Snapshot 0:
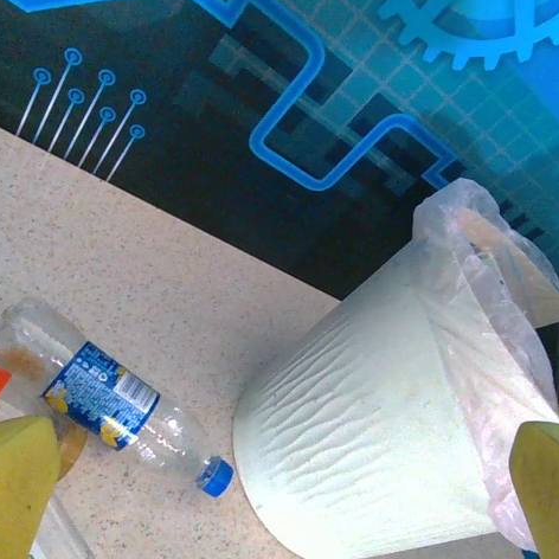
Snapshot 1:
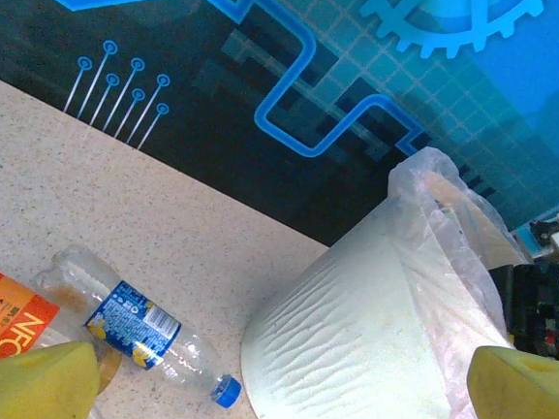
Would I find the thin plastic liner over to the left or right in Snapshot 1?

right

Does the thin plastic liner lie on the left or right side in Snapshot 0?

right

